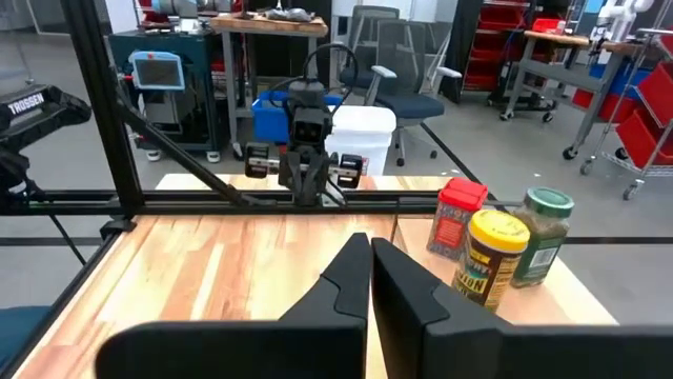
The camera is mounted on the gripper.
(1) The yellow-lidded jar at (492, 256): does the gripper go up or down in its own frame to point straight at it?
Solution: It's down in the gripper's frame.
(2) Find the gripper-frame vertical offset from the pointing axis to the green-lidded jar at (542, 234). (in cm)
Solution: The gripper should go 10.5 centimeters down.
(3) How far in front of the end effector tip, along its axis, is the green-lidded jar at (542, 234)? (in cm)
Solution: About 21.2 centimeters along the axis.
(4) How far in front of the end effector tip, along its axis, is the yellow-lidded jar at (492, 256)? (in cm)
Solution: About 15.4 centimeters along the axis.
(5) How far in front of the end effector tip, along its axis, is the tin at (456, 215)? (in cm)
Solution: About 25.7 centimeters along the axis.
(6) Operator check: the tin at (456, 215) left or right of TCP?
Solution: Right, I think.
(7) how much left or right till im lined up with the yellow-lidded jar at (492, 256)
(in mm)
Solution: Approximately 120 millimeters to the right.
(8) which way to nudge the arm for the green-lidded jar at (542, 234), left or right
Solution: Right, I think.
